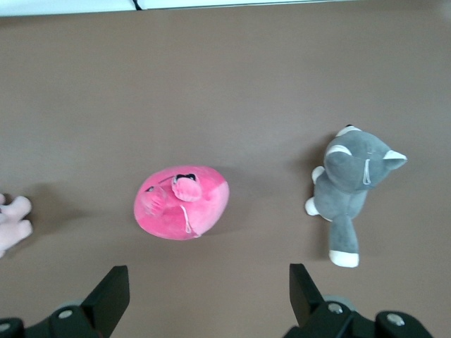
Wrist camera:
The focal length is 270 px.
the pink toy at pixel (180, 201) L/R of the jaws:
Left.
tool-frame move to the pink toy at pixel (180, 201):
Left by 66 mm, down by 29 mm, forward by 304 mm.
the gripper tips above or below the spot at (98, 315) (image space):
Above.
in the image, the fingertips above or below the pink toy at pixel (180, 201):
Below.
